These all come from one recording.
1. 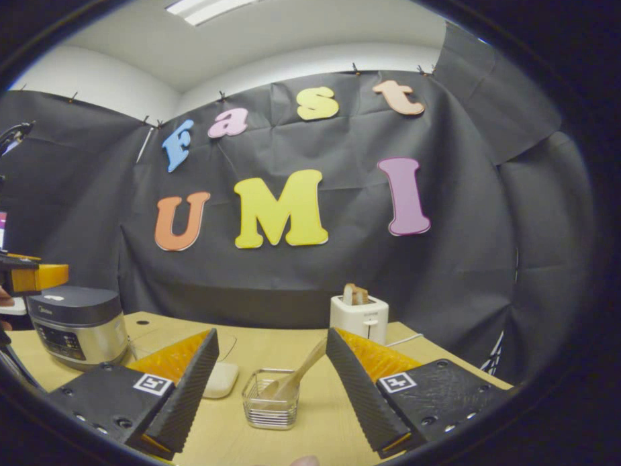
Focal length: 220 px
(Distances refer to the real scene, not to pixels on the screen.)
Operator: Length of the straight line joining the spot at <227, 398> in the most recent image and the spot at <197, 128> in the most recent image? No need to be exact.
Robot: 137 centimeters
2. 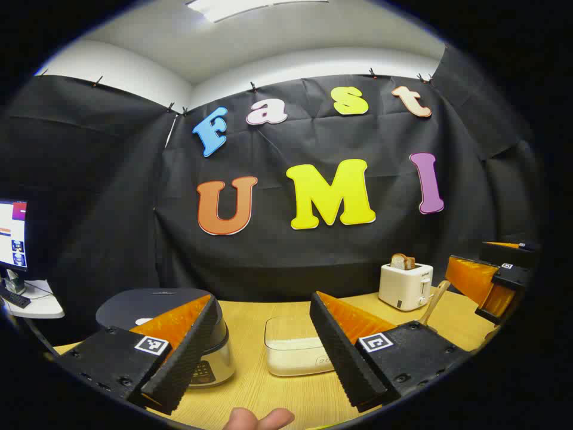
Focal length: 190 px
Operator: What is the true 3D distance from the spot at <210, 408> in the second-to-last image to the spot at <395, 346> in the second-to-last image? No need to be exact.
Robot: 52 centimeters
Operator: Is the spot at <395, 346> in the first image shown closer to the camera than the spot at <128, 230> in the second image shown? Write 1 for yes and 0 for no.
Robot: 1
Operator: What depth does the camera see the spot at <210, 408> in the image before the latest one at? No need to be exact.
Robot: 22 centimeters
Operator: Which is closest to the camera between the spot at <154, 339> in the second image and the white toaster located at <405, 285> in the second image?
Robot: the spot at <154, 339> in the second image
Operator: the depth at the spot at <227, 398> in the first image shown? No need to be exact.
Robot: 26 centimeters
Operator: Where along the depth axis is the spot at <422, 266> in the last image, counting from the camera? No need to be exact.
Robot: 49 centimeters
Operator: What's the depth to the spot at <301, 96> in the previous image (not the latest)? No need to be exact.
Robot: 89 centimeters
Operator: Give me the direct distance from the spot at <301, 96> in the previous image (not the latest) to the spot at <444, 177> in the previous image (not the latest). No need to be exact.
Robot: 75 centimeters
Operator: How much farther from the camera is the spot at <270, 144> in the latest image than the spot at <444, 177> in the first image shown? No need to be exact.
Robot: 12 centimeters
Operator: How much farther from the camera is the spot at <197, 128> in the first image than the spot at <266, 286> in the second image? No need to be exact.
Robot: 31 centimeters
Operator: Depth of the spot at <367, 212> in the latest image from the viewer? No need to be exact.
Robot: 65 centimeters
